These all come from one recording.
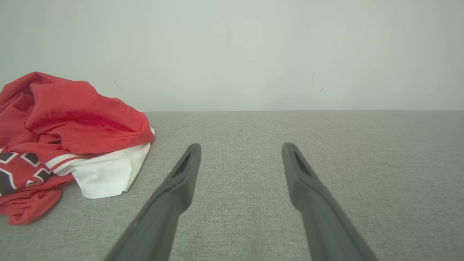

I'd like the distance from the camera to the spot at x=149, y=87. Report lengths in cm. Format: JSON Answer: {"estimate_cm": 60.3}
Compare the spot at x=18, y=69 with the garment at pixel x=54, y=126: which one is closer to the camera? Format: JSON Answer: {"estimate": "garment at pixel x=54, y=126"}
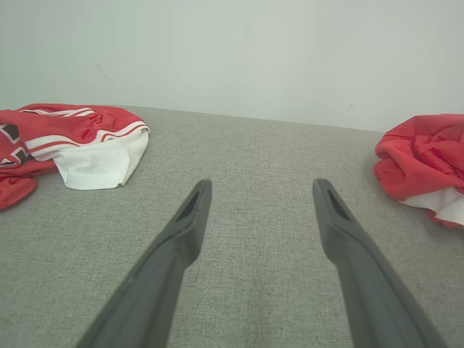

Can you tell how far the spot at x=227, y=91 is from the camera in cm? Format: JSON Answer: {"estimate_cm": 61.4}
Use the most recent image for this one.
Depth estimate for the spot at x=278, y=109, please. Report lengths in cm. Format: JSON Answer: {"estimate_cm": 62.6}
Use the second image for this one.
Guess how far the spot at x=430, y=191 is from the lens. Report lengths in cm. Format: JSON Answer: {"estimate_cm": 22.3}
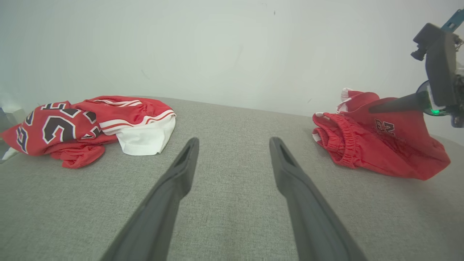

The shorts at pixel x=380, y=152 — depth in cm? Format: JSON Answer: {"estimate_cm": 26.6}
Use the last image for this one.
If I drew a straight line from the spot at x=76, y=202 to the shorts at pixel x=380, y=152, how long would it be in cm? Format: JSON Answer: {"estimate_cm": 42.2}
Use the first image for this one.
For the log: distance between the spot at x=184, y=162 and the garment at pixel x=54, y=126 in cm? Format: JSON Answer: {"estimate_cm": 27.5}
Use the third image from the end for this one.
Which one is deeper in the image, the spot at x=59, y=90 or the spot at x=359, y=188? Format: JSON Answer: {"estimate": "spot at x=59, y=90"}
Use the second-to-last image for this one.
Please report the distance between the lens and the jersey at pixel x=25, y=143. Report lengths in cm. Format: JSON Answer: {"estimate_cm": 26.1}
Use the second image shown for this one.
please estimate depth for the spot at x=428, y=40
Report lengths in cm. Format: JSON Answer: {"estimate_cm": 51.9}
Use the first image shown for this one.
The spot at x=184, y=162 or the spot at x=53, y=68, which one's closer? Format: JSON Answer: {"estimate": "spot at x=184, y=162"}
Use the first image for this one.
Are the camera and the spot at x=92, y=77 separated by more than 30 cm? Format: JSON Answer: {"estimate": true}
